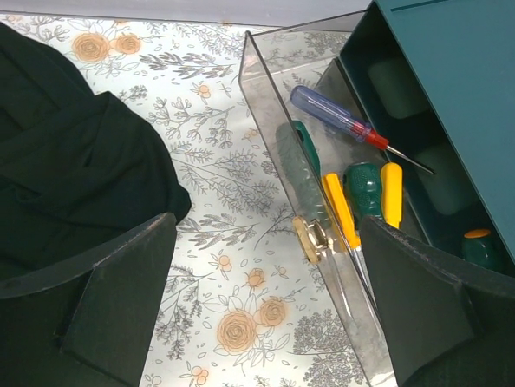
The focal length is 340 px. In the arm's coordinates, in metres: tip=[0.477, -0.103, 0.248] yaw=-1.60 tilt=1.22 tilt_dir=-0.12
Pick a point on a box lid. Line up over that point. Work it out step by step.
Box lid: pixel (477, 39)
Where the gripper would land: (217, 267)
Gap right in the picture ≈ 0.204 m
Gap up in the picture ≈ 0.191 m
Picture right, in the arm's axes = (cos(yaw), sin(yaw)) = (cos(-1.60), sin(-1.60)) = (-0.029, -1.000)
Picture up, in the arm's axes = (-sin(yaw), cos(yaw)) = (1.000, -0.029)
Move = gap right * picture right + gap up * picture up = 0.204 * (-0.029, -1.000) + 0.191 * (1.000, -0.029) = (0.185, -0.210) m
New position = tip + move = (0.477, -0.103) + (0.185, -0.210) = (0.662, -0.313) m
Length of the move = sqrt(0.185^2 + (-0.210)^2) = 0.280 m
Already lined up (within 0.02 m)? 0.280 >= 0.02, so no
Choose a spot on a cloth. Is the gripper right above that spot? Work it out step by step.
Cloth: pixel (88, 173)
Where the gripper would land: (217, 267)
Gap right in the picture ≈ -0.127 m
Gap up in the picture ≈ 0.075 m
Picture right, in the arm's axes = (cos(yaw), sin(yaw)) = (cos(-1.60), sin(-1.60)) = (-0.029, -1.000)
Picture up, in the arm's axes = (-sin(yaw), cos(yaw)) = (1.000, -0.029)
Move = gap right * picture right + gap up * picture up = -0.127 * (-0.029, -1.000) + 0.075 * (1.000, -0.029) = (0.079, 0.125) m
New position = tip + move = (0.477, -0.103) + (0.079, 0.125) = (0.556, 0.022) m
Length of the move = sqrt(0.079^2 + 0.125^2) = 0.148 m
Lined up (within 0.02 m)? 0.148 >= 0.02, so no
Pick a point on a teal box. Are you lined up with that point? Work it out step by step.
Teal box: pixel (447, 65)
Where the gripper would land: (217, 267)
Gap right in the picture ≈ 0.167 m
Gap up in the picture ≈ 0.157 m
Picture right, in the arm's axes = (cos(yaw), sin(yaw)) = (cos(-1.60), sin(-1.60)) = (-0.029, -1.000)
Picture up, in the arm's axes = (-sin(yaw), cos(yaw)) = (1.000, -0.029)
Move = gap right * picture right + gap up * picture up = 0.167 * (-0.029, -1.000) + 0.157 * (1.000, -0.029) = (0.152, -0.172) m
New position = tip + move = (0.477, -0.103) + (0.152, -0.172) = (0.629, -0.275) m
Length of the move = sqrt(0.152^2 + (-0.172)^2) = 0.230 m
Lined up (within 0.02 m)? 0.230 >= 0.02, so no
